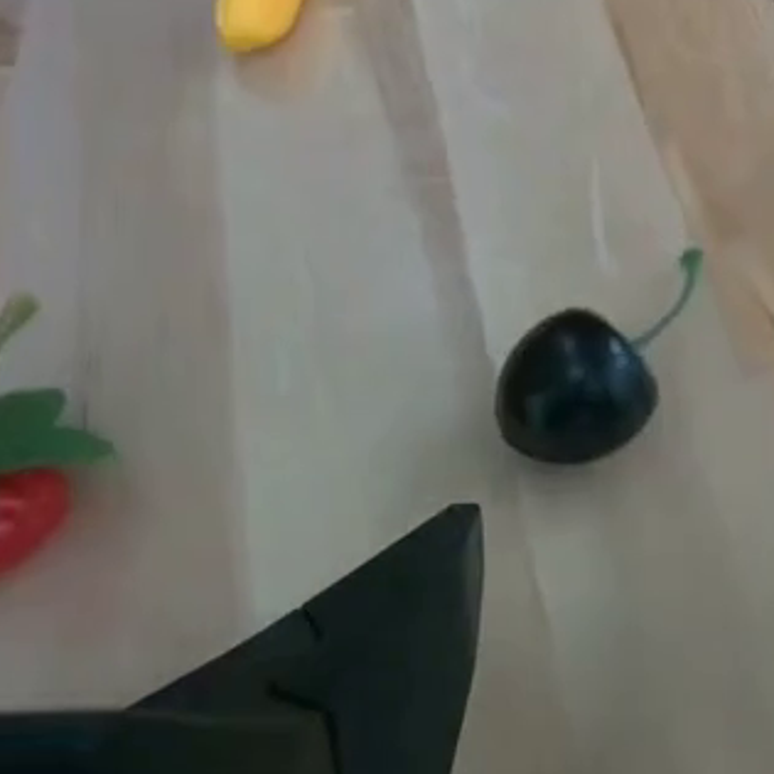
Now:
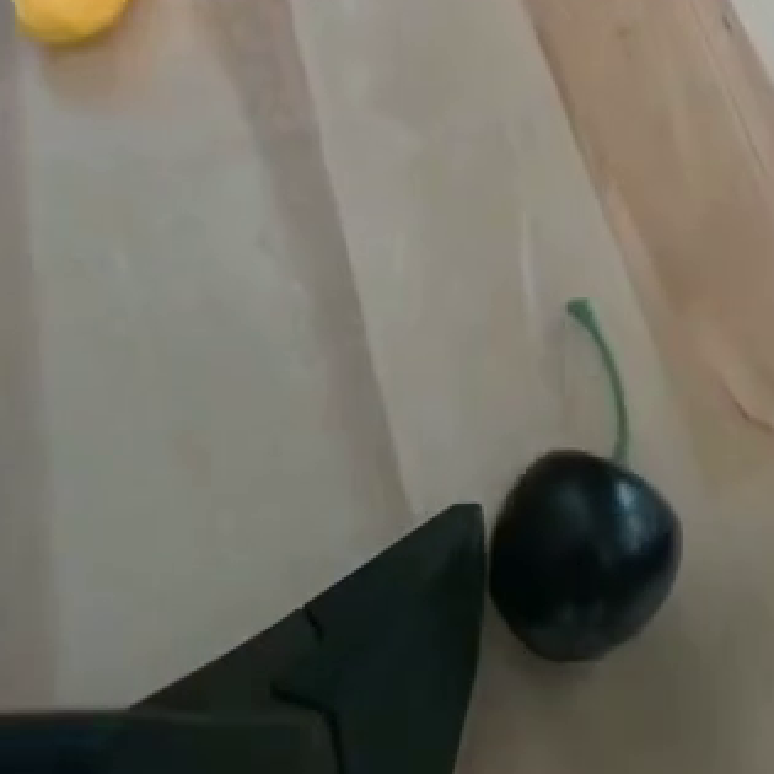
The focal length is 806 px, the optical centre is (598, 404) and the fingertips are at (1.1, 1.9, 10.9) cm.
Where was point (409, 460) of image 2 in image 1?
[495, 353]
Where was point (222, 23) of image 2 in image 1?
[364, 30]
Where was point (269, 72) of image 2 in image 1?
[398, 65]
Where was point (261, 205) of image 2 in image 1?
[390, 165]
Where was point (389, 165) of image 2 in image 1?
[490, 131]
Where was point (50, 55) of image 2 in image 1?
[239, 59]
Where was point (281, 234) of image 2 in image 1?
[404, 187]
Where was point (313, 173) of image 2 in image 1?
[431, 140]
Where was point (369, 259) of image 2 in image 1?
[472, 204]
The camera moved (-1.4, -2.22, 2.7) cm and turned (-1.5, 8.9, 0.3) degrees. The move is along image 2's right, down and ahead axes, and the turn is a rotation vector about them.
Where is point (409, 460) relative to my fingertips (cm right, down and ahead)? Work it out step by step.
Same point in image 1: (495, 353)
Lens distortion: small
Without the rotation = (495, 353) rotated by (1.5, -8.9, -0.3) degrees = (363, 331)
Disparity in y = 331 - 460 = -129 px
Pixels from centre = 331 - 404 = -73 px
Depth = (focal length * move down - pixels from centre * move ahead) / disparity = (806 * (-2.22) - (-73) * 2.7) / (-129) = (-1789.32 - (-197.1)) / (-129) = -1592.22 / (-129) = 12.3 cm
Right of the camera = (x - centre x) * depth / focal length = (409 - 598) * 12.3 / 806 = -2.9 cm
Down from the camera = (y - centre y) * depth / focal length = (460 - 404) * 12.3 / 806 = 0.9 cm
From the fingertips = (right, down, depth) - fingertips = (-2.9, 0.9, 12.3) - (1.1, 1.9, 10.9) = (-4.0, -1.0, 1.4) cm
Between the fingers? no
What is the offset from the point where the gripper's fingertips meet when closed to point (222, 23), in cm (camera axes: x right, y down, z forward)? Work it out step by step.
Same point in image 1: (364, 30)
Lens distortion: small
Without the rotation = (364, 30) rotated by (1.5, -8.9, -0.3) degrees = (214, -18)
Disparity in y = -18 - 23 = -41 px
Pixels from centre = -18 - 404 = -422 px
Depth = (focal length * move down - pixels from centre * move ahead) / disparity = (806 * (-2.22) - (-422) * 2.7) / (-41) = (-1789.32 - (-1139.4)) / (-41) = -649.92 / (-41) = 15.9 cm
Right of the camera = (x - centre x) * depth / focal length = (222 - 598) * 15.9 / 806 = -7.4 cm
Down from the camera = (y - centre y) * depth / focal length = (23 - 404) * 15.9 / 806 = -7.5 cm
From the fingertips = (right, down, depth) - fingertips = (-7.4, -7.5, 15.9) - (1.1, 1.9, 10.9) = (-8.5, -9.4, 5.0) cm
Between the fingers? no
